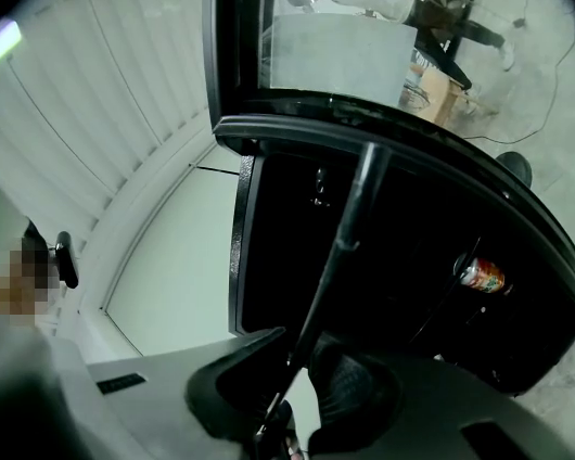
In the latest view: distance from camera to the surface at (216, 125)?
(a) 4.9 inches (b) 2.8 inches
(a) 4.9 inches
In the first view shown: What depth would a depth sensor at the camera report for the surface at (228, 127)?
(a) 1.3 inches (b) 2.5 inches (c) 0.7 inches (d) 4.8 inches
(d) 4.8 inches
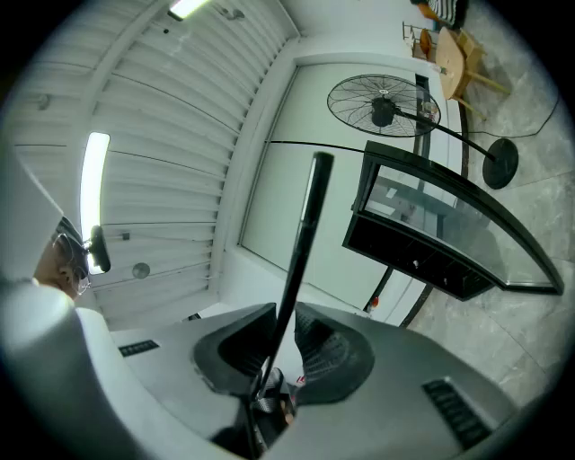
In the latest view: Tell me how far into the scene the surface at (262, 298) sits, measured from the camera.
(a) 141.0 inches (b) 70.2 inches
(b) 70.2 inches
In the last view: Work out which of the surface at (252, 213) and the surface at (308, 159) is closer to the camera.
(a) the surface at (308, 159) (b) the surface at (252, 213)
(a) the surface at (308, 159)
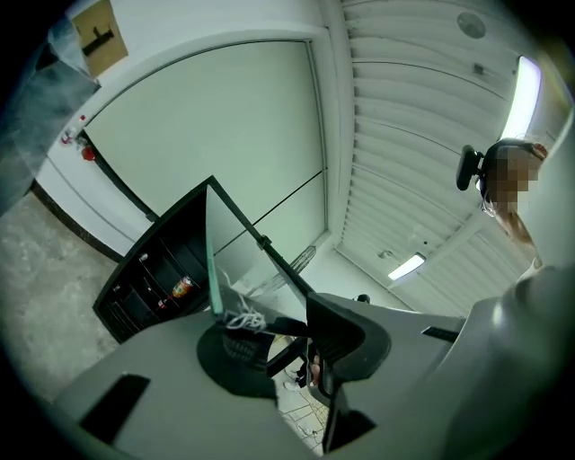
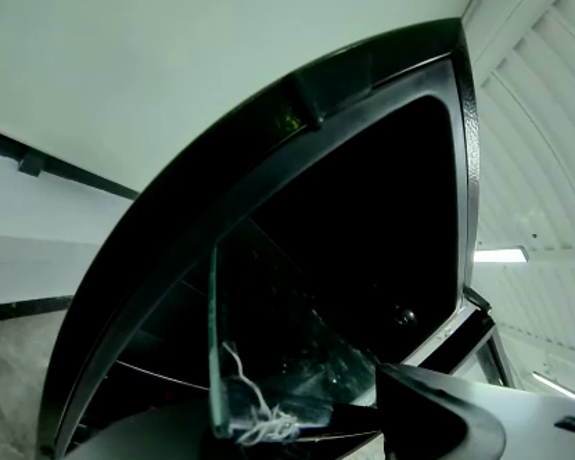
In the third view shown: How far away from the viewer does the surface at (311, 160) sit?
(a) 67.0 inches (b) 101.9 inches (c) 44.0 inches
(a) 67.0 inches
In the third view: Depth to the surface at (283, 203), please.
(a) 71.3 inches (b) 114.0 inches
(a) 71.3 inches
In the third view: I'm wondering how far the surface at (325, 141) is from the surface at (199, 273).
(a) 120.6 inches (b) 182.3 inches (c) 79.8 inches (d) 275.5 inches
(c) 79.8 inches
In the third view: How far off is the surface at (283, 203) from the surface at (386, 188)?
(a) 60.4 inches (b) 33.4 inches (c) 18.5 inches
(a) 60.4 inches
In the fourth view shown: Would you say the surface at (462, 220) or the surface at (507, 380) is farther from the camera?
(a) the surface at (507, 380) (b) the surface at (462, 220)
(a) the surface at (507, 380)
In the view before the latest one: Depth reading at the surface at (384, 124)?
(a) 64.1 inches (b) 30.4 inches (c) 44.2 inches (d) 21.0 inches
(c) 44.2 inches
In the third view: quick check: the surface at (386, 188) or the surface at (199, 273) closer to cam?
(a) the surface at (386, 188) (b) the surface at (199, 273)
(b) the surface at (199, 273)
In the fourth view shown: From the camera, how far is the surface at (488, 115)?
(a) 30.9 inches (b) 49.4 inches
(b) 49.4 inches
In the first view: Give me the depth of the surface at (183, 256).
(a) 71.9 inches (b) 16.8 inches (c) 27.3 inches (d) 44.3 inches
(d) 44.3 inches
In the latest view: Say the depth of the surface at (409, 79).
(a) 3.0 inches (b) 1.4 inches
(a) 3.0 inches
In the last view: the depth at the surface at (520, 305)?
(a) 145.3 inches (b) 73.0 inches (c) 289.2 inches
(b) 73.0 inches
